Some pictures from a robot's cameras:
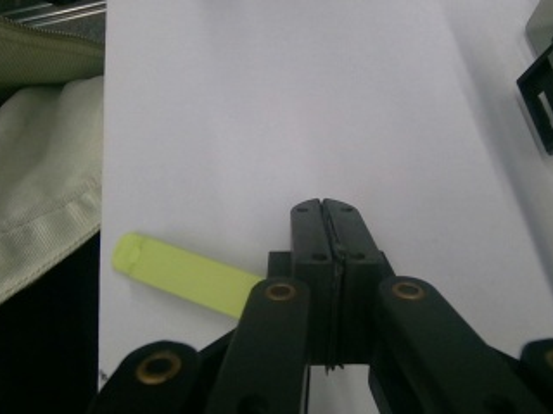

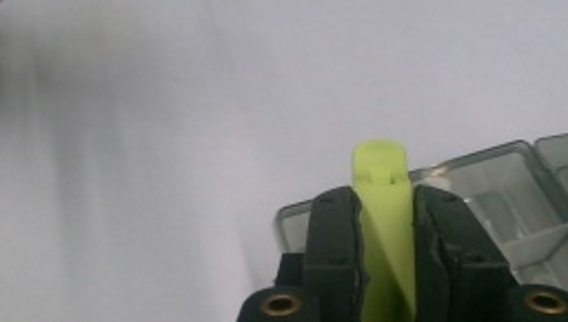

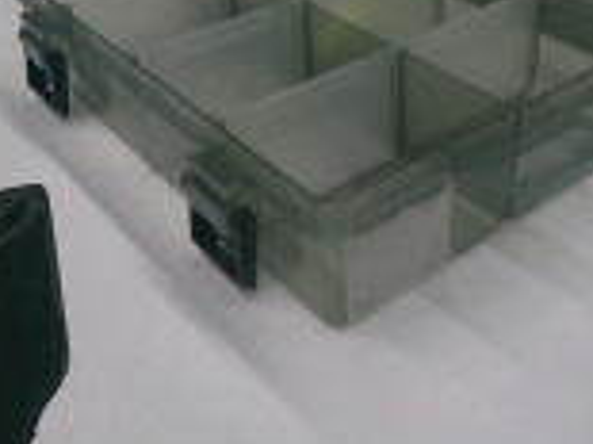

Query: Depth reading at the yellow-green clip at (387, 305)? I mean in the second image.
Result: It's about 8.3 cm away.
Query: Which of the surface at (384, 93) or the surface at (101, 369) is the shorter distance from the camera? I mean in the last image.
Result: The surface at (101, 369) is nearer the lens.
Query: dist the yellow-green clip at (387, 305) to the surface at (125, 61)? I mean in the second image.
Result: ~30.1 cm
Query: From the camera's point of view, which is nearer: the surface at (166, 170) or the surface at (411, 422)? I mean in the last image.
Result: It's the surface at (411, 422).
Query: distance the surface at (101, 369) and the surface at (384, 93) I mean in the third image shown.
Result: Best guess: 10.8 cm.
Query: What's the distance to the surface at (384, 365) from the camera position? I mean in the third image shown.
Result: I'd say 20.4 cm.
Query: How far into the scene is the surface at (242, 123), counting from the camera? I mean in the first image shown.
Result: The surface at (242, 123) sits about 13.4 cm away.
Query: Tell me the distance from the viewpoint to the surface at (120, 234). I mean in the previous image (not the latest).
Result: The camera is 26.6 cm from the surface at (120, 234).
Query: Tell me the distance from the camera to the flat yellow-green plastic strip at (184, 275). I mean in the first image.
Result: Depth: 11.2 cm.
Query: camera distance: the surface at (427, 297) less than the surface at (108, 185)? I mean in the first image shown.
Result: yes
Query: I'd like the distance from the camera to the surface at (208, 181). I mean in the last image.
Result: Its depth is about 21.5 cm.
